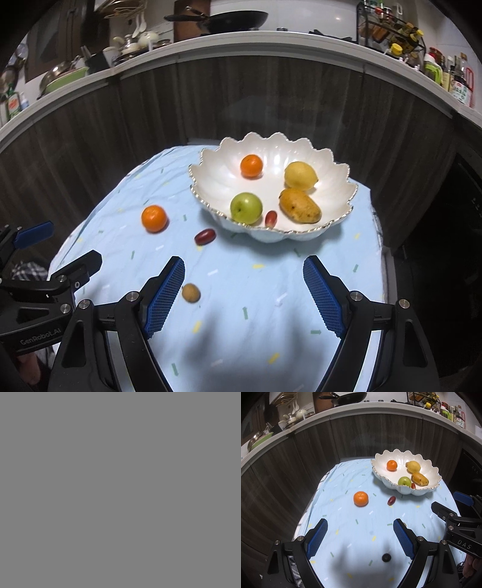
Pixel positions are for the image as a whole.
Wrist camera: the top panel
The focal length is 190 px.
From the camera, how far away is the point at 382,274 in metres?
0.204

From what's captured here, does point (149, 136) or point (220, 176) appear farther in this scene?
point (149, 136)

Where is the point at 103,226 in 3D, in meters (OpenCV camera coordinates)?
(-0.268, 0.038, 0.283)

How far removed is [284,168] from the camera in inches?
15.44

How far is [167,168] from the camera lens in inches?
16.55

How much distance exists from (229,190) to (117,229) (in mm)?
227

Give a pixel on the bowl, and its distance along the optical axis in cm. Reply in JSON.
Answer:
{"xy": [211, 181], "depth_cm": 33.9}

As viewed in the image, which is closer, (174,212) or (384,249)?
(174,212)

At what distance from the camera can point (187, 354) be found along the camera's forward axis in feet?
0.505

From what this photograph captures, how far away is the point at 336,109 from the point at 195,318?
57.9cm

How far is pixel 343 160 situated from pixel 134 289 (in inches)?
24.91

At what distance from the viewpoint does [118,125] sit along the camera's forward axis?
0.683 m

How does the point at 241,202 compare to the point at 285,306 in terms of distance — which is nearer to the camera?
the point at 285,306

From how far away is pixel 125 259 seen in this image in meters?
0.242

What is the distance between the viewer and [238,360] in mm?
152

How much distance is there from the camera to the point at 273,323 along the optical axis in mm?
184

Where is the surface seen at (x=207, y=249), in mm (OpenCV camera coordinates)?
(-52, 60, 266)

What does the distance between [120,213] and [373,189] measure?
748mm
